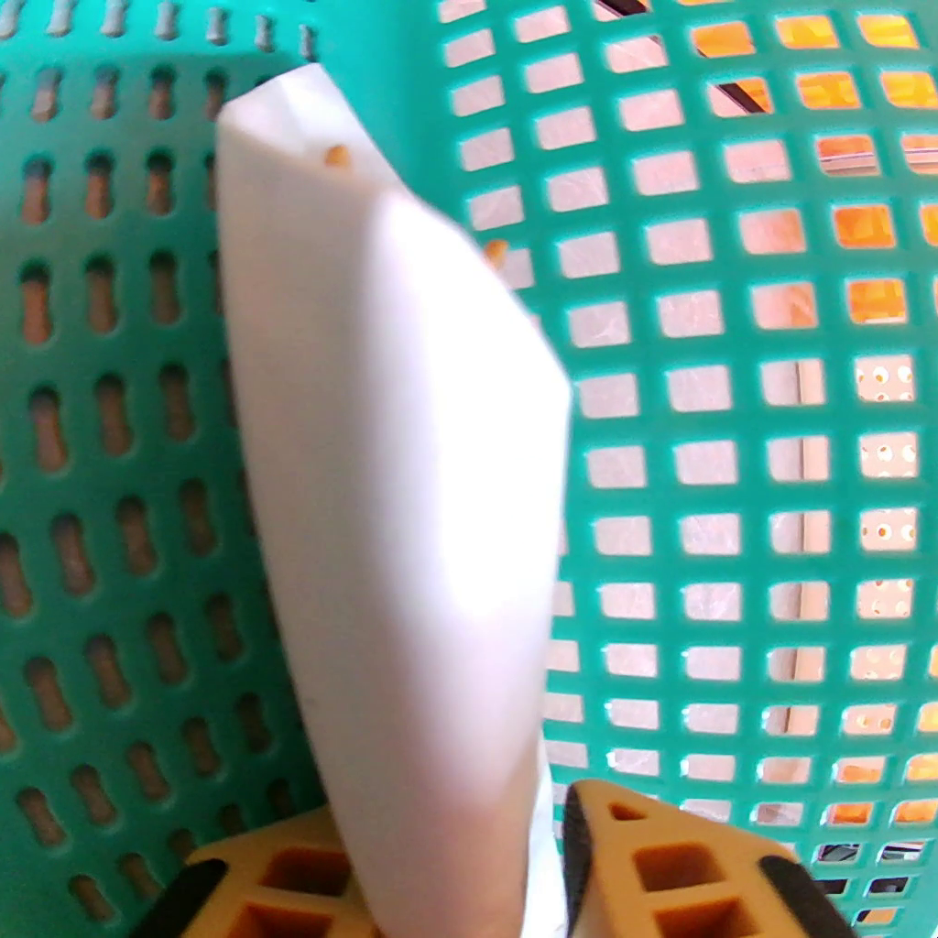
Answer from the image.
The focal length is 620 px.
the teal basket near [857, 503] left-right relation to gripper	Right
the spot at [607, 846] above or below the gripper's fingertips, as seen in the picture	Below
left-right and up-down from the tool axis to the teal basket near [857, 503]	Right by 6.3 cm, up by 4.4 cm
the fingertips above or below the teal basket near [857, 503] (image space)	Below
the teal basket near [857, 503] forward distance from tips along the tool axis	0.6 cm
